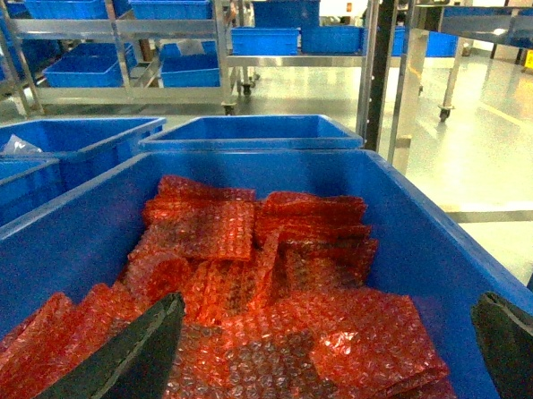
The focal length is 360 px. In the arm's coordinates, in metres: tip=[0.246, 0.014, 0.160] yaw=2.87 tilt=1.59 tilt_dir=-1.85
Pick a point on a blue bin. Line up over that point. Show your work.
Blue bin: at (430, 242)
Spot straight below the gripper: below the picture
Offset right in the picture ~ 0.099 m
Offset up in the picture ~ 0.167 m
Picture right, in the arm's axes = (cos(yaw), sin(yaw)) = (cos(2.87), sin(2.87)) = (-0.963, 0.268)
Picture up, in the arm's axes = (-sin(yaw), cos(yaw)) = (-0.268, -0.963)
Move = offset right * picture right + offset up * picture up = 0.099 * (-0.963, 0.268) + 0.167 * (-0.268, -0.963) = (-0.140, -0.134) m
New position = tip + move = (0.246, 0.014) + (-0.140, -0.134) = (0.106, -0.120) m
Length of the move = sqrt((-0.140)**2 + (-0.134)**2) = 0.194 m
Lined up before the move (within 0.02 m)? 0.194 >= 0.02, so no
